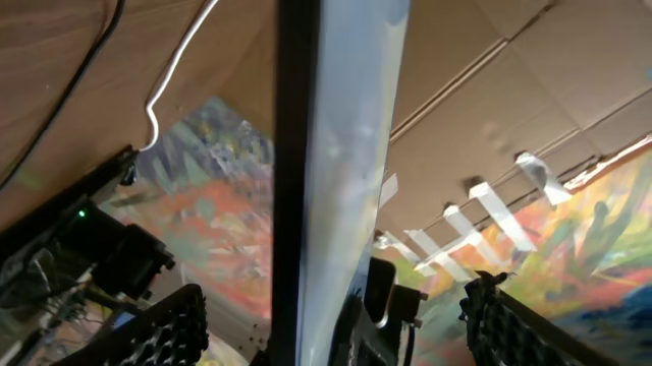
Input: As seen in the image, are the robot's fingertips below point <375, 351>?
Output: Nope.
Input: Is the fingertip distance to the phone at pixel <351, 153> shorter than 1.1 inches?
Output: Nope.
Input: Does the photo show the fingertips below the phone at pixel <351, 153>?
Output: Yep.
